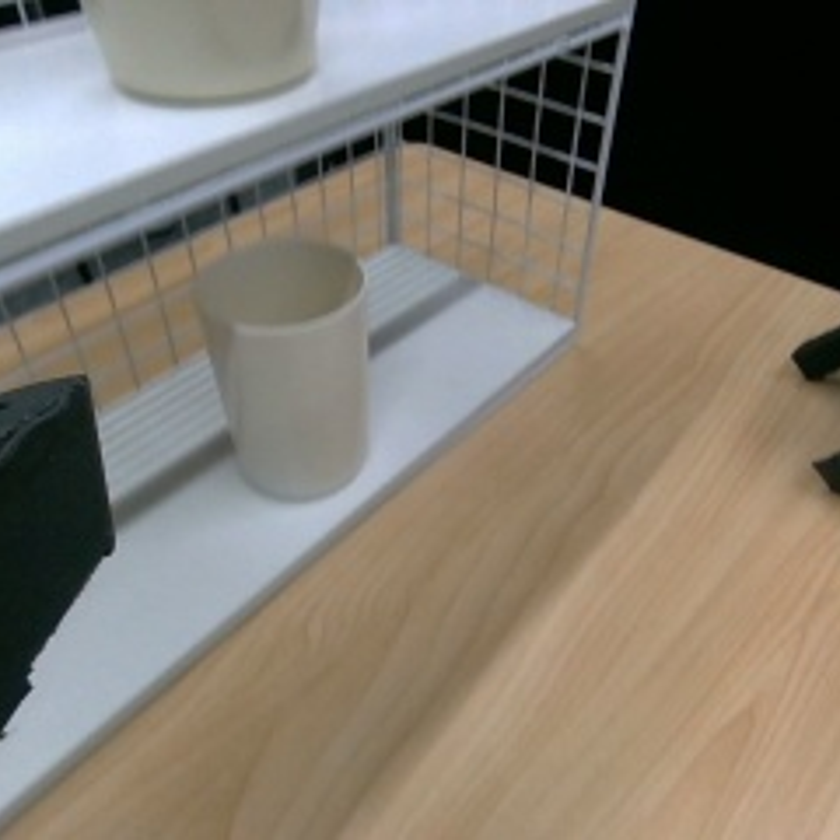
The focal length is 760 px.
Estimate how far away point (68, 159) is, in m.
0.207
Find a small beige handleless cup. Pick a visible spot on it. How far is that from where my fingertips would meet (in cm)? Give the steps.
Where the fingertips would meet: pixel (495, 434), depth ~ 11.2 cm
Small beige handleless cup: pixel (288, 365), depth ~ 30.2 cm
Forward = object depth - fingertip depth = 30.2 - 11.2 = 19.0 cm
Right of the fingertips ~ -6.5 cm
Down from the fingertips ~ -2.4 cm
Straight-line distance = sqrt(forward**2 + right**2 + down**2) = sqrt(19.0**2 + (-6.5)**2 + (-2.4)**2) = 20.2 cm
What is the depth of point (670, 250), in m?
0.571
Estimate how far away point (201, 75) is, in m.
0.227
